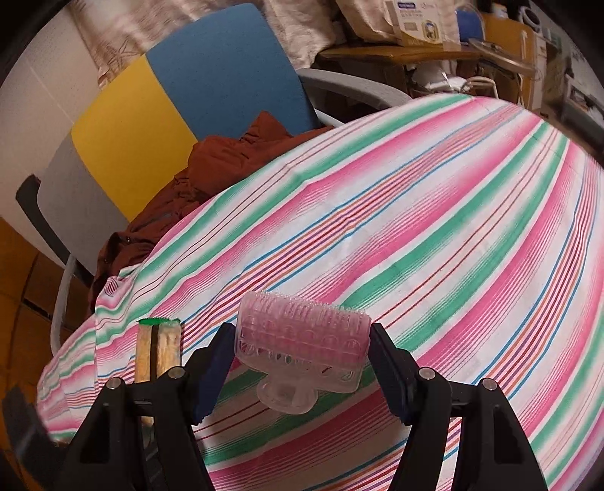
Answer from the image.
A string stretched from the striped cloth near (433, 233) to the pink brush near (302, 336) would measure 13.1 centimeters.
Of the striped cloth near (433, 233) and the point at (423, 335), nearest the camera position is the point at (423, 335).
The vector from the point at (135, 243) to the point at (323, 370) has a length of 54.5 centimeters.
